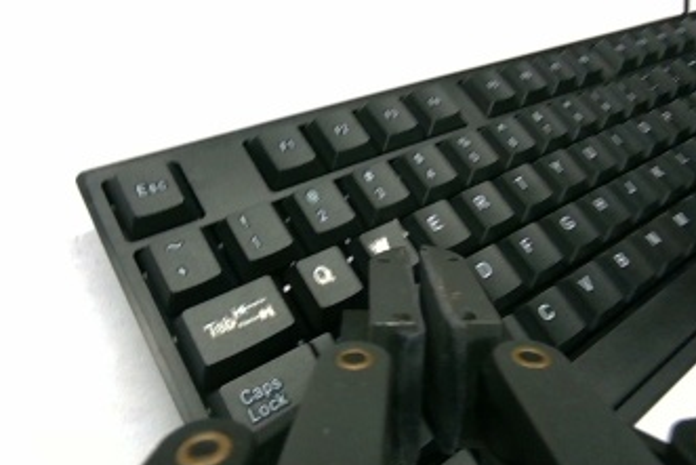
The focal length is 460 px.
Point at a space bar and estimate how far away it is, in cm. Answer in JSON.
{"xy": [633, 348], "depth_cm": 13.1}
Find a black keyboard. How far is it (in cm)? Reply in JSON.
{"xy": [600, 163], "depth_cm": 16.4}
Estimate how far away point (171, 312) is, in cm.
10.4
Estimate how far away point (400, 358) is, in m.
0.07
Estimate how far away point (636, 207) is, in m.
0.16
